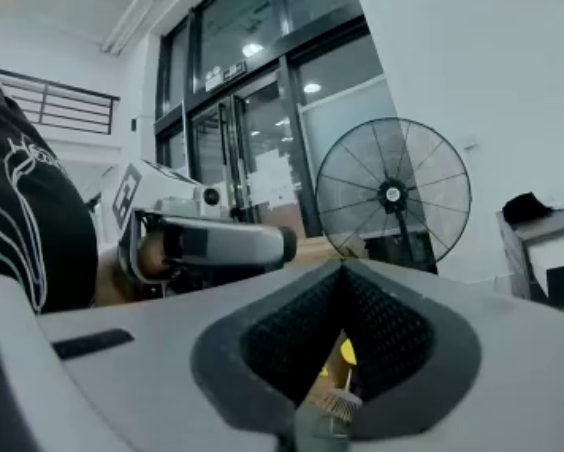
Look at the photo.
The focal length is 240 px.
What is the Euclidean distance between point (457,124) and point (167,111)? (Unit: m)
3.98 m
Distance of point (146,126) relative to point (518,130)? (Unit: m)
4.45 m
distance camera point (167,111)
(Unit: m)
3.50 m
What's the distance from my viewpoint to point (347,119)? (Unit: m)
1.83 m
Which has the larger distance to the camera, point (474,199) or point (146,126)?
point (146,126)
Point (518,130) and point (392,65): which is further from the camera?
point (392,65)
Find the depth of point (457,124). (Unit: m)
1.08 m
Estimate, in the real 3D scene, the distance from point (474,199) to point (392,65). (Unit: m)
1.03 m
